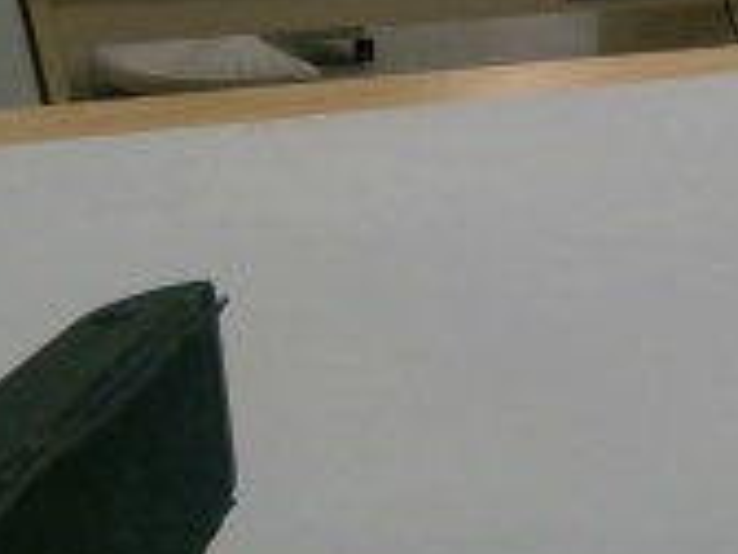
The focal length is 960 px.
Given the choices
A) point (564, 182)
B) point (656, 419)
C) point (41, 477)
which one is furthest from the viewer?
point (564, 182)

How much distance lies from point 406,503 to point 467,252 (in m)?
0.12

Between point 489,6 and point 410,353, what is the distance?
134.4 cm

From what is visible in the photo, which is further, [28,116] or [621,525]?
[28,116]

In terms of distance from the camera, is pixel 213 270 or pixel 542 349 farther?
pixel 213 270

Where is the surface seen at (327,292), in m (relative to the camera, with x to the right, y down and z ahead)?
(-0.012, 0.005, 0.313)

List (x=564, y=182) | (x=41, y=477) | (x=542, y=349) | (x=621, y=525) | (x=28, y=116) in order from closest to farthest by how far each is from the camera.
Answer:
1. (x=41, y=477)
2. (x=621, y=525)
3. (x=542, y=349)
4. (x=564, y=182)
5. (x=28, y=116)

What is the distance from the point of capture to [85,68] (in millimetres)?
1510

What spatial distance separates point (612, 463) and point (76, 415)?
0.19 metres

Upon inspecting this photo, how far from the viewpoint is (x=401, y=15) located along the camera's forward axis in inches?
59.56

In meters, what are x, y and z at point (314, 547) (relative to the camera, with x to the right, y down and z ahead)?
(-0.011, 0.061, 0.222)

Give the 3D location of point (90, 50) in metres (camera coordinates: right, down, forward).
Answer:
(-0.384, -0.321, 1.447)

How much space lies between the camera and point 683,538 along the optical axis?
0.699 ft

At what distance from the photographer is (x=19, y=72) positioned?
1.41 m

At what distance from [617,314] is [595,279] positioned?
0.02 meters

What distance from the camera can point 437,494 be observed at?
0.23 metres

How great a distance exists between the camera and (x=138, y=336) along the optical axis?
0.09 m

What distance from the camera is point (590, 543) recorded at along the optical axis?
0.21 meters

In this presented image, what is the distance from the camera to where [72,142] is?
1.373 ft

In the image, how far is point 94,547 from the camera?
0.242ft

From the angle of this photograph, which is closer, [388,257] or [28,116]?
[388,257]

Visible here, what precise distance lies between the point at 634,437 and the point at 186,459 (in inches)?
7.12

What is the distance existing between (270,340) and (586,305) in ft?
0.32
